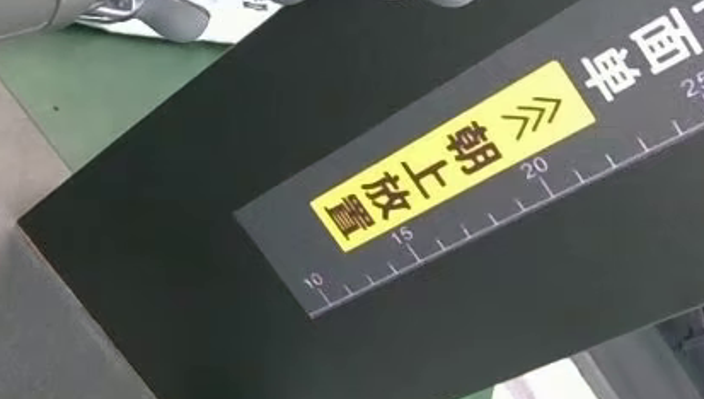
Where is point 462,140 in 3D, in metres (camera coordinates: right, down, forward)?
(0.030, -0.016, 0.203)

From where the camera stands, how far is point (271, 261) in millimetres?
236

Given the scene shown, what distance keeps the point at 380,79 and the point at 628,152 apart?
66 mm

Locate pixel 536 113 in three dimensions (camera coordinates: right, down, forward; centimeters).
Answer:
(4.7, -2.2, 19.5)

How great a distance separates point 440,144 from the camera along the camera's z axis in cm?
20.5

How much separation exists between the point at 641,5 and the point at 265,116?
0.104 m

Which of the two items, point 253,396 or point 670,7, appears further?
point 253,396

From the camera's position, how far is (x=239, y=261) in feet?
0.787

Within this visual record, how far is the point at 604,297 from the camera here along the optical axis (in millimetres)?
209

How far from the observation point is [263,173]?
0.225 meters

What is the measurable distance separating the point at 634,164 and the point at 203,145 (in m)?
0.123

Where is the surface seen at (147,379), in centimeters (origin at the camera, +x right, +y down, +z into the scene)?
(-7.8, 6.8, 27.3)

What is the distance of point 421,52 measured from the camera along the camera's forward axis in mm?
197

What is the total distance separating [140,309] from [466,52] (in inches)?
5.81

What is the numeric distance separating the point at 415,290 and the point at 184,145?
3.33 inches

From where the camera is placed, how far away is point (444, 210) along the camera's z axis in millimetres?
212

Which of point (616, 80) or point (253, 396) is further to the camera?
point (253, 396)

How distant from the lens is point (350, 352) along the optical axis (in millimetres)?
240

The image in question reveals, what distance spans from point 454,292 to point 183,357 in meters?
0.105

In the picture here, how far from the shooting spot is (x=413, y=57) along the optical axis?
0.651ft
